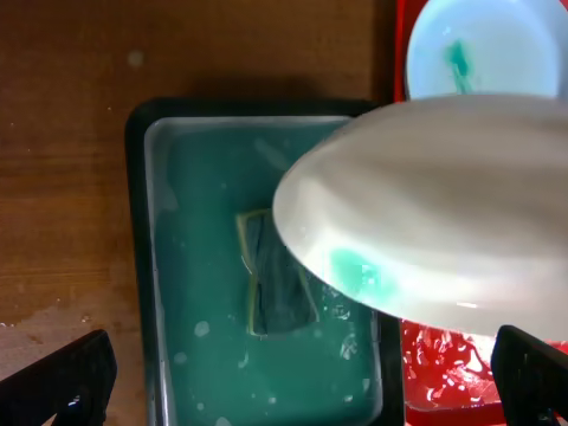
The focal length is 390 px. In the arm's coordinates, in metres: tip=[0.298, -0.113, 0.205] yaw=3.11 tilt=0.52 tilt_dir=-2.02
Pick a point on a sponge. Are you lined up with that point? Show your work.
Sponge: at (276, 278)
Where the gripper would land: (242, 260)
Offset right in the picture ≈ 0.024 m
Offset up in the picture ≈ -0.012 m
Picture right, in the arm's axes = (cos(yaw), sin(yaw)) = (cos(3.11), sin(3.11)) = (-1.000, 0.032)
Picture up, in the arm's axes = (-sin(yaw), cos(yaw)) = (-0.032, -1.000)
Move = offset right × picture right + offset up × picture up = 0.024 × (-1.000, 0.032) + (-0.012) × (-0.032, -1.000) = (-0.024, 0.013) m
New position = tip + move = (0.298, -0.113) + (-0.024, 0.013) = (0.274, -0.100) m
Distance to move = √((-0.024)² + 0.013²) = 0.027 m
Lined up (within 0.02 m)? 0.027 ≥ 0.02, so no
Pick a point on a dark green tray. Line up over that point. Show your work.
Dark green tray: at (146, 238)
Where the gripper would land: (242, 260)
Offset right in the picture ≈ -0.071 m
Offset up in the picture ≈ 0.018 m
Picture right, in the arm's axes = (cos(yaw), sin(yaw)) = (cos(3.11), sin(3.11)) = (-1.000, 0.032)
Picture up, in the arm's axes = (-sin(yaw), cos(yaw)) = (-0.032, -1.000)
Move = offset right × picture right + offset up × picture up = -0.071 × (-1.000, 0.032) + 0.018 × (-0.032, -1.000) = (0.070, -0.020) m
New position = tip + move = (0.298, -0.113) + (0.070, -0.020) = (0.368, -0.133) m
Distance to move = √(0.070² + (-0.020)²) = 0.073 m
Lined up already (within 0.02 m)? 0.073 ≥ 0.02, so no
